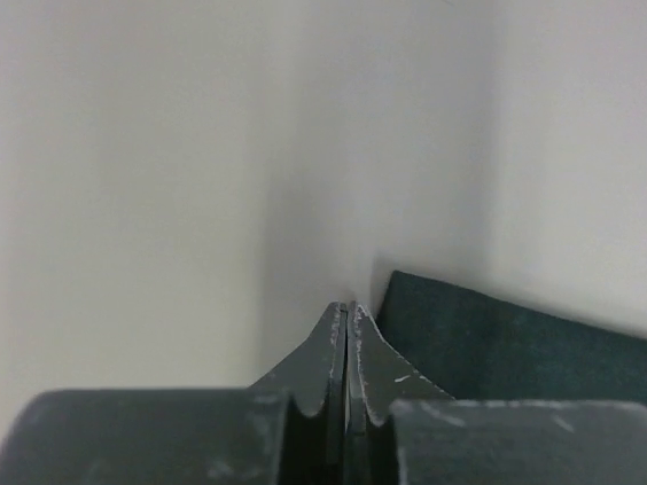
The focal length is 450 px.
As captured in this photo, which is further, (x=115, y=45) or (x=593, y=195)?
(x=115, y=45)

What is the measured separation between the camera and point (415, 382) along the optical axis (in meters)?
0.08

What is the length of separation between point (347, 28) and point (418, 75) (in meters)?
0.03

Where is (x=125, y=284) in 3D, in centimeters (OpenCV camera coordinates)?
(-7.3, 1.6, 16.9)

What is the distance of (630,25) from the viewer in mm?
136

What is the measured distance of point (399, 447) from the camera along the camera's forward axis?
1.20 inches

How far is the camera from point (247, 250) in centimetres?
16.0

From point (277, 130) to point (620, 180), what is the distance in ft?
0.37

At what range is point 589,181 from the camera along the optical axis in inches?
5.47

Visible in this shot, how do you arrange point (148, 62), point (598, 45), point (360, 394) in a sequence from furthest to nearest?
1. point (148, 62)
2. point (598, 45)
3. point (360, 394)

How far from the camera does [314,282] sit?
0.16 meters

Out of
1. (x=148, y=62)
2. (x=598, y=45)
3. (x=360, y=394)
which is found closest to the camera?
(x=360, y=394)

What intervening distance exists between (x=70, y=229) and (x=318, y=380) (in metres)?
0.13

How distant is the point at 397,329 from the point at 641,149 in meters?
0.10

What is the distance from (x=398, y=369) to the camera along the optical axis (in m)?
0.09

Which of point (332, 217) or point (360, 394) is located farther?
point (332, 217)

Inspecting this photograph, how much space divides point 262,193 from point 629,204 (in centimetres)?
12.0

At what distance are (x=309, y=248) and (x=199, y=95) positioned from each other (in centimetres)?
6.7

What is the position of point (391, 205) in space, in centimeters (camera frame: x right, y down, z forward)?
(2.3, -1.2, 15.1)

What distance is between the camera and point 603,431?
0.101ft

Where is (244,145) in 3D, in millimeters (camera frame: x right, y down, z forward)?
(-27, -34, 159)

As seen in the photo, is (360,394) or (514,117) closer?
(360,394)

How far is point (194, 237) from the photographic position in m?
0.16
